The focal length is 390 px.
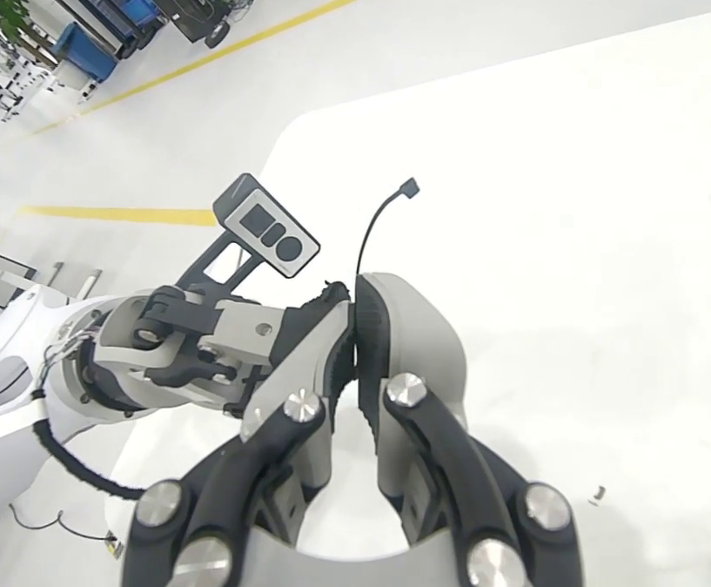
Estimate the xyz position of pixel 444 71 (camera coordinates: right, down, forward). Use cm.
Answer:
(35.5, -88.1, 154.2)

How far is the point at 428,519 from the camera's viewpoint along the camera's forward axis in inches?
2.99

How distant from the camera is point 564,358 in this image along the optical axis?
264 mm

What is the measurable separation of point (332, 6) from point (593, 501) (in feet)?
9.317

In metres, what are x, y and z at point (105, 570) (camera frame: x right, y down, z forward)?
(-0.931, 1.035, 1.442)

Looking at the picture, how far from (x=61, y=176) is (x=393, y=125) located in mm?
4618

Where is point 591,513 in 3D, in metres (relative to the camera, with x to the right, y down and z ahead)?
(0.135, 0.126, 0.221)

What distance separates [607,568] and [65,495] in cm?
223.6

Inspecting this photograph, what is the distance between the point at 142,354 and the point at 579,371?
25.8 centimetres

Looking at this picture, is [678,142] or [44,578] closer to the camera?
[678,142]

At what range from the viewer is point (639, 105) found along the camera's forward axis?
32.1 centimetres

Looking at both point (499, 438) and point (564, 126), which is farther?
point (564, 126)

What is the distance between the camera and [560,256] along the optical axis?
11.74 inches

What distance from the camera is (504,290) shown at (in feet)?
1.014

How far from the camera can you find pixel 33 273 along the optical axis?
121.61 inches

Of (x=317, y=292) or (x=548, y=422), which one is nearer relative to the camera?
(x=548, y=422)

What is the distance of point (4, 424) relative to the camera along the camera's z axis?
0.185 meters

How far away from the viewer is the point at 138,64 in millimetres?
4143

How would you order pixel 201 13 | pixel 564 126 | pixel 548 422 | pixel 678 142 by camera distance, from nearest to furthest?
pixel 548 422, pixel 678 142, pixel 564 126, pixel 201 13

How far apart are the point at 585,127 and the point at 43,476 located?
2.534 meters

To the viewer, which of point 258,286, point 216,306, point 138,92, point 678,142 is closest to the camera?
point 216,306

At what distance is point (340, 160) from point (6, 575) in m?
2.406

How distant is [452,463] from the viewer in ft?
0.237
